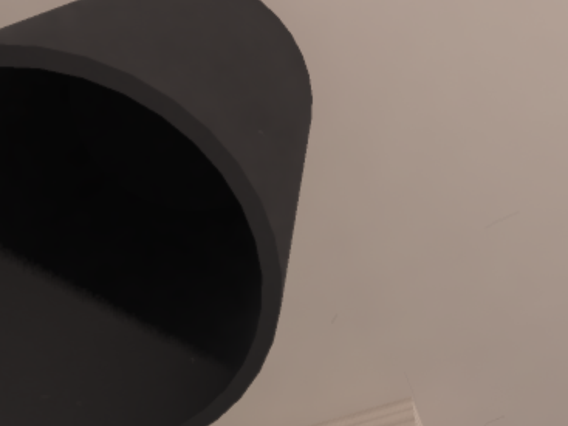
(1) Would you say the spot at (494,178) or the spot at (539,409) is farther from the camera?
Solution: spot at (539,409)
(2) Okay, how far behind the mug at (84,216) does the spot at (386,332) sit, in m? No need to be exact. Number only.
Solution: 0.04
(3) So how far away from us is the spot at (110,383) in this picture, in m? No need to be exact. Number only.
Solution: 0.14
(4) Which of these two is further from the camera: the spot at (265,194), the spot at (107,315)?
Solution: spot at (107,315)
